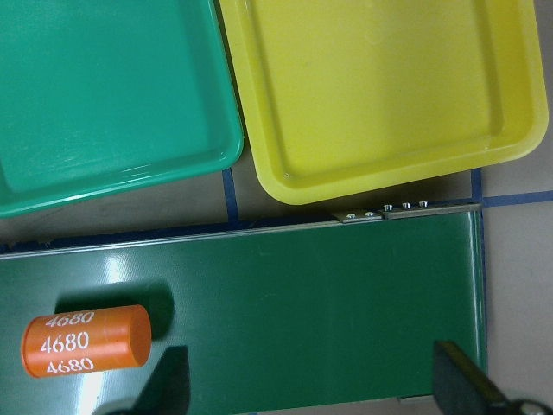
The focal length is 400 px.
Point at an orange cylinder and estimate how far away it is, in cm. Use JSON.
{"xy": [102, 339], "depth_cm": 30.2}
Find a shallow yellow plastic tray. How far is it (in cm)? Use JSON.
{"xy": [365, 94], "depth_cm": 37.4}
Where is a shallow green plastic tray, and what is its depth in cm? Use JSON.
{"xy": [117, 103], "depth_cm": 37.1}
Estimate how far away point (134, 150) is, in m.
0.375
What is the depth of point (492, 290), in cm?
39.8
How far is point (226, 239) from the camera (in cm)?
31.9
